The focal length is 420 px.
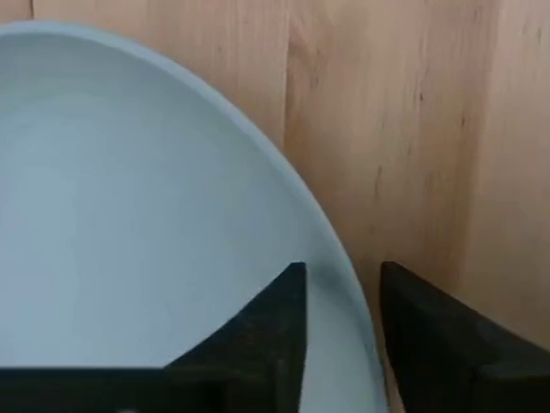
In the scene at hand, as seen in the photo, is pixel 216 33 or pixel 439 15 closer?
pixel 439 15

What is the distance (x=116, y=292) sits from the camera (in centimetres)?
13.3

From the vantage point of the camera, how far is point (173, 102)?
10.8 cm

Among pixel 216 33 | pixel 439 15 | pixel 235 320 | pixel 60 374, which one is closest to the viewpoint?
pixel 60 374

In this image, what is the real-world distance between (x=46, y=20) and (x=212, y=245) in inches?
3.77

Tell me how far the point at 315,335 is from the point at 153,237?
0.176 feet

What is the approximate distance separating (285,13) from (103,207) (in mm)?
75

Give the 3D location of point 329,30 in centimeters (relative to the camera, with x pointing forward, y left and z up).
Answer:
(10.5, -1.4, 4.4)

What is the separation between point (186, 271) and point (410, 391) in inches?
2.68

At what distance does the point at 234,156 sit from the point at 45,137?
60 millimetres

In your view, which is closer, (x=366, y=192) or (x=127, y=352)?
(x=366, y=192)

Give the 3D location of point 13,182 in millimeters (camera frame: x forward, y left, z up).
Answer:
(137, 81, 8)

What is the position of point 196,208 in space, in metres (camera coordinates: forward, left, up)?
(0.117, 0.021, -0.001)

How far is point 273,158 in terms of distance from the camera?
10.5 centimetres

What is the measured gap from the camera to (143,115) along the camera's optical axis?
0.114 m

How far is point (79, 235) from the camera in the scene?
134 millimetres

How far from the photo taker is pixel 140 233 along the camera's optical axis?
4.93 inches

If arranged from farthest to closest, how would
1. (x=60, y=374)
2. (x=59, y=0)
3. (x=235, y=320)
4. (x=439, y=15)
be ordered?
(x=59, y=0) → (x=439, y=15) → (x=235, y=320) → (x=60, y=374)

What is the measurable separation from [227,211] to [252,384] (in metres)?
0.071

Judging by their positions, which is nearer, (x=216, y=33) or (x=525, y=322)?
(x=525, y=322)

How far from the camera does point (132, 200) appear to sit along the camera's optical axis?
12.4 cm

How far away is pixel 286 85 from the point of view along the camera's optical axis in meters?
0.112

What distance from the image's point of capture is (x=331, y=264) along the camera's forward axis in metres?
0.103
